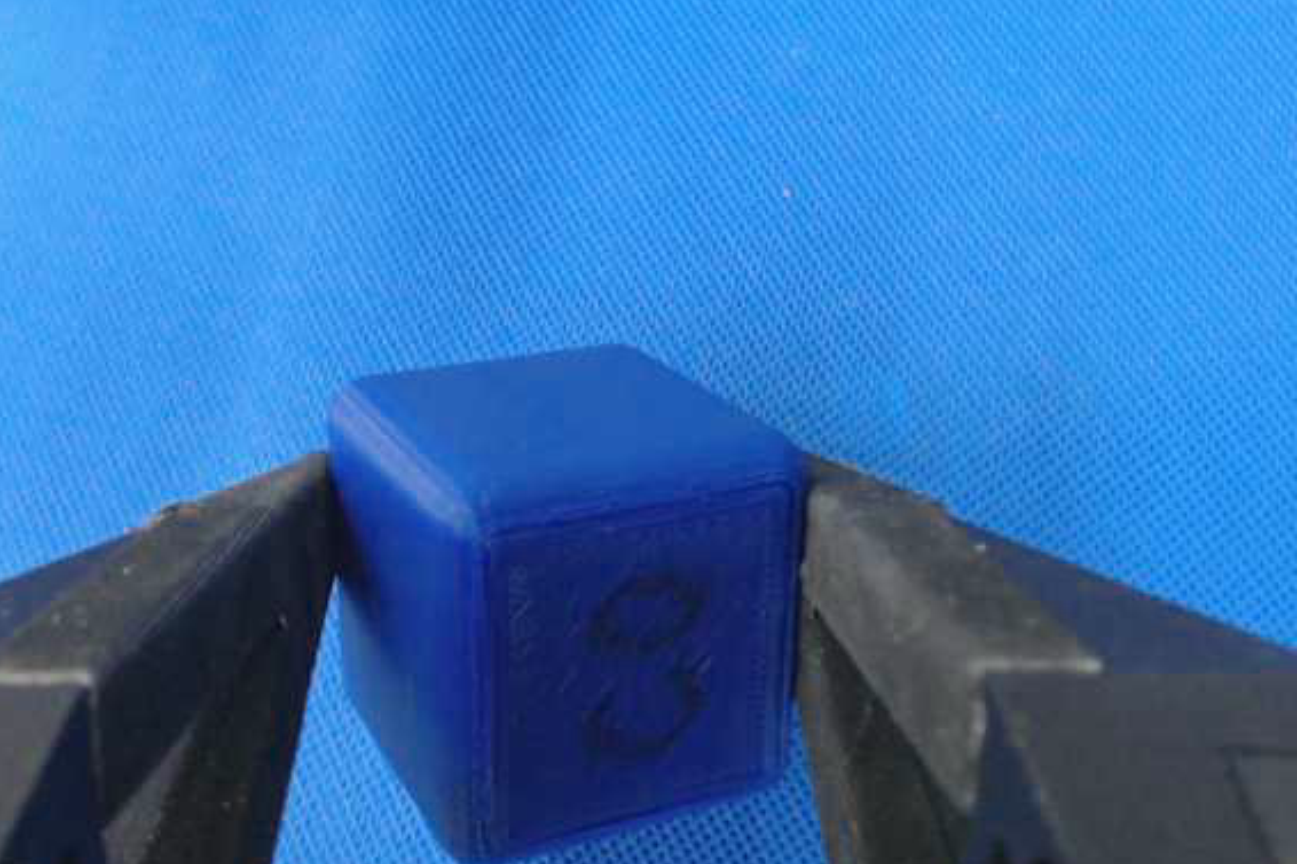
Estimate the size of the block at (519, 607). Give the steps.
Physical size ≈ 4.6 cm
Edges: (342, 622), (795, 584)
Size in the image = √((795 − 342)² + (622 − 584)²) = 455 px
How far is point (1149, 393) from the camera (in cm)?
18.9
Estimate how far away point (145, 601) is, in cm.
10.7
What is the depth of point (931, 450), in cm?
18.7
